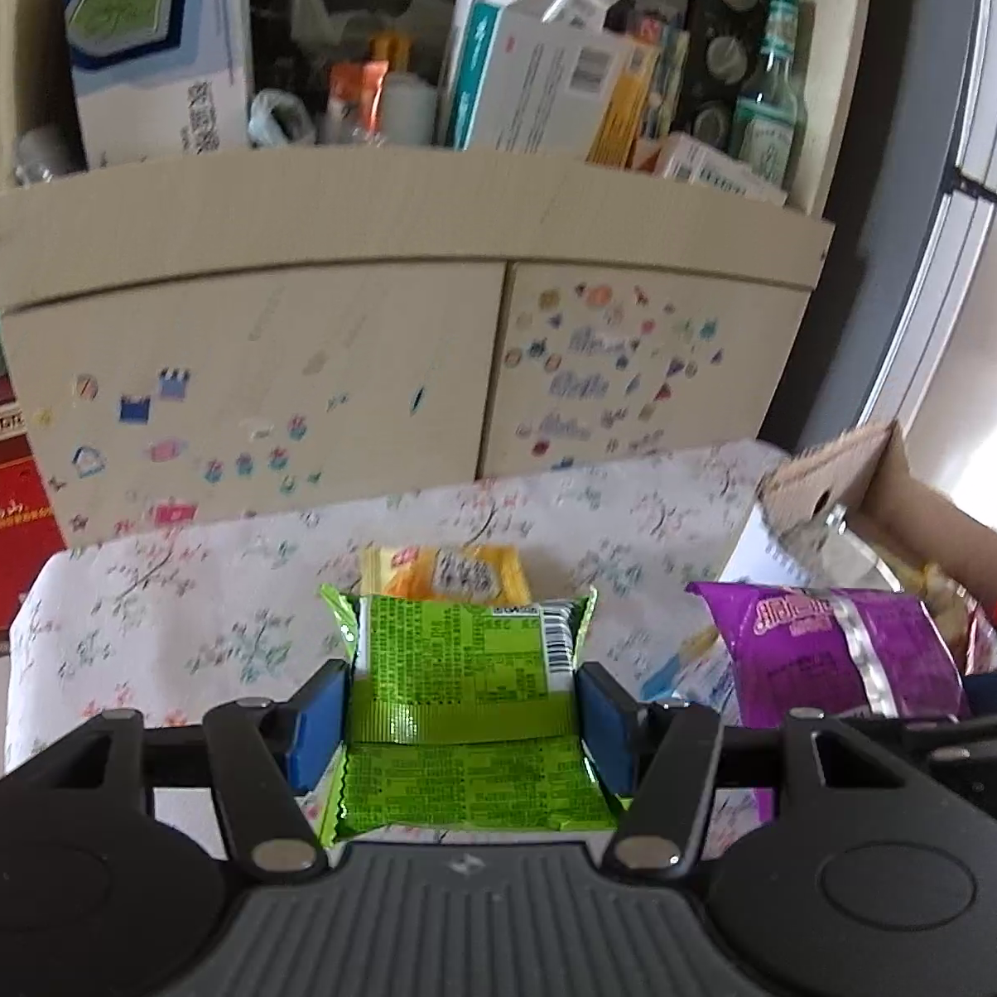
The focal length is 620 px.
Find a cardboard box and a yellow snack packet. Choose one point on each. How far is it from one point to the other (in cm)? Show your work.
Cardboard box: pixel (157, 45), depth ~ 18.9 cm
Yellow snack packet: pixel (479, 571), depth ~ 32.3 cm
Offset in the image plane ~ 28.4 cm
Depth offset = 32.3 - 18.9 = 13.4 cm
Total distance = sqrt(offset in the image plane**2 + depth offset**2) = sqrt(28.4**2 + 13.4**2) = 31.4 cm
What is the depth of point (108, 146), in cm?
21.4
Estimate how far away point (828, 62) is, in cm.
29.8
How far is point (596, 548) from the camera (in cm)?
36.1
